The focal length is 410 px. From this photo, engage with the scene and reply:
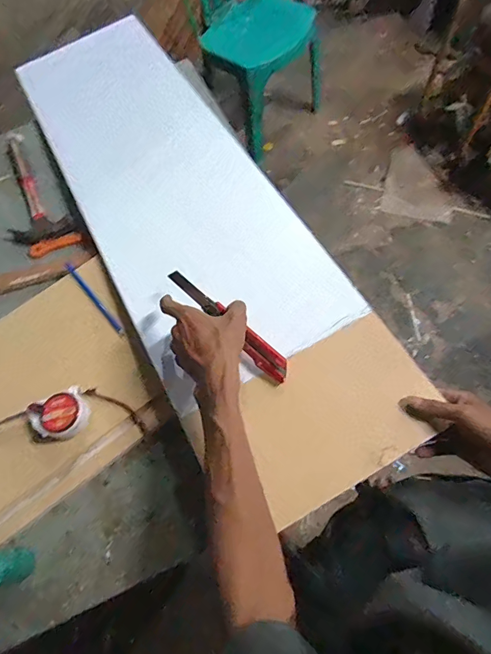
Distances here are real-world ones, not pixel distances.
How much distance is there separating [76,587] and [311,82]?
1.842 meters

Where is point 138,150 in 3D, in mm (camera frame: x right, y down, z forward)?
(-196, -323, 753)

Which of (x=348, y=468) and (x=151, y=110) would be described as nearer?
(x=348, y=468)

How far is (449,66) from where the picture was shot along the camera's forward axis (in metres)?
1.585

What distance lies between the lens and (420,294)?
1.435 metres

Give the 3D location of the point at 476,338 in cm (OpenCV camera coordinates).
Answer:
(76.6, 3.9, 135.8)

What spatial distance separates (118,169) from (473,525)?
2.476 ft

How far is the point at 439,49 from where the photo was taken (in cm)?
157.4

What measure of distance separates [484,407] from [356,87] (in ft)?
5.928

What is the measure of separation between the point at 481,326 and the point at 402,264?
335 millimetres

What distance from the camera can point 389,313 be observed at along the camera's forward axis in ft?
4.634

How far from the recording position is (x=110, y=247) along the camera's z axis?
66.3 cm

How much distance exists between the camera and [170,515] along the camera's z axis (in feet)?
1.822

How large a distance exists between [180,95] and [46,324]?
0.492 metres

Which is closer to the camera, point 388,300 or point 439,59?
point 388,300

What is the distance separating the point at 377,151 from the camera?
5.465ft

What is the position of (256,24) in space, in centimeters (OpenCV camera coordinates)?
(4.2, -110.5, 150.5)

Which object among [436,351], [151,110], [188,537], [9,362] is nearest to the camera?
[188,537]

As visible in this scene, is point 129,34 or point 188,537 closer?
point 188,537

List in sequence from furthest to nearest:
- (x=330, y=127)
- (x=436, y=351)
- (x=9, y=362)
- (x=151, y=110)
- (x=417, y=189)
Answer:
1. (x=330, y=127)
2. (x=417, y=189)
3. (x=436, y=351)
4. (x=151, y=110)
5. (x=9, y=362)

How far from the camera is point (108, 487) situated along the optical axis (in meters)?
0.566

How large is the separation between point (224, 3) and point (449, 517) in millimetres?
1722

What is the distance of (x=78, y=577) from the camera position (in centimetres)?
53.5
